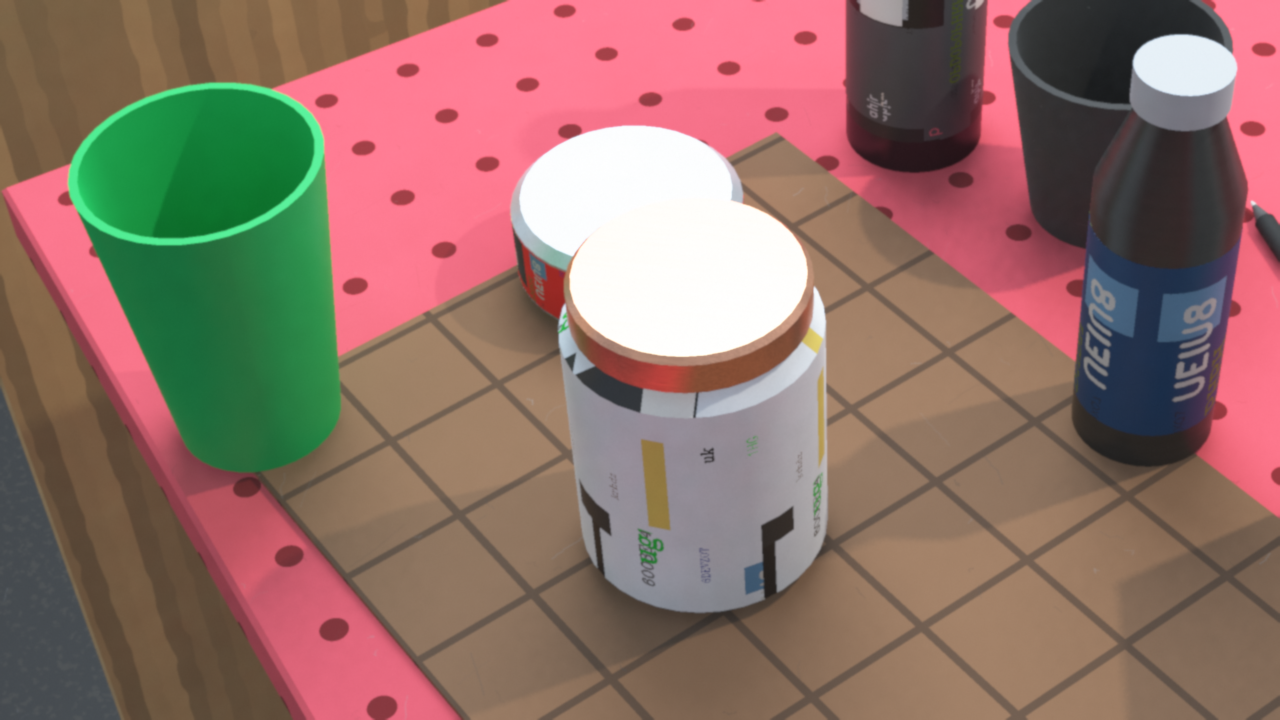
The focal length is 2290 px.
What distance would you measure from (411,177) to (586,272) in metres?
0.239

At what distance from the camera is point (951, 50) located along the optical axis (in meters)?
0.849

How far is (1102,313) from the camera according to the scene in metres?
0.731

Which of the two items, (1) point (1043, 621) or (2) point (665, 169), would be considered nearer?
(1) point (1043, 621)

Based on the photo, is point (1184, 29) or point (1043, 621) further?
point (1184, 29)

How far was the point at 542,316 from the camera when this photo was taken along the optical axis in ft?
2.749

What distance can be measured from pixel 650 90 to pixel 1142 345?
280 mm

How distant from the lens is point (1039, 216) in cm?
85.6

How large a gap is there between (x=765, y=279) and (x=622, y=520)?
9.0 centimetres

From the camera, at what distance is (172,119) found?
76.3 centimetres

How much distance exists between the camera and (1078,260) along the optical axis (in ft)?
2.771

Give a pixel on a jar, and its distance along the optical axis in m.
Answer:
(696, 403), 0.664 m

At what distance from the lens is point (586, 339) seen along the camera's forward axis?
26.29 inches

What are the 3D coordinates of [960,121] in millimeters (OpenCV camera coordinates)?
(123, -91, 876)

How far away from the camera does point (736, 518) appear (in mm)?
696

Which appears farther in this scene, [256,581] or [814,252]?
[814,252]

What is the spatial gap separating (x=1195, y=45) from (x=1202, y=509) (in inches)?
6.22

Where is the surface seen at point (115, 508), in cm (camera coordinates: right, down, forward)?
(-29.3, 8.3, 127.9)
